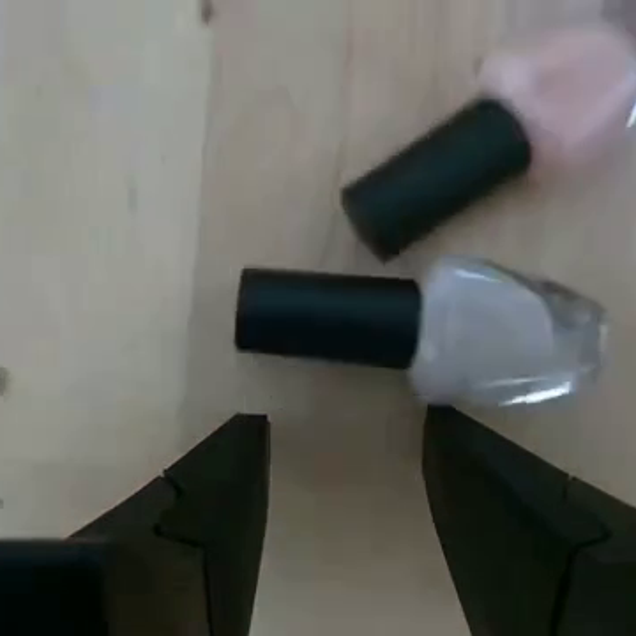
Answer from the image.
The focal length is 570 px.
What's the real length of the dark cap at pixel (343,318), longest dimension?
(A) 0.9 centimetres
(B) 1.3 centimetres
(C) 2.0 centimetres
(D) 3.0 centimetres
D
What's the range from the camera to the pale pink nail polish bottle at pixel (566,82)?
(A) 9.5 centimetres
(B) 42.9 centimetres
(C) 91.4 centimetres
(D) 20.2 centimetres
A
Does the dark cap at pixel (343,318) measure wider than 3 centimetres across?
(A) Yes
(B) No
B
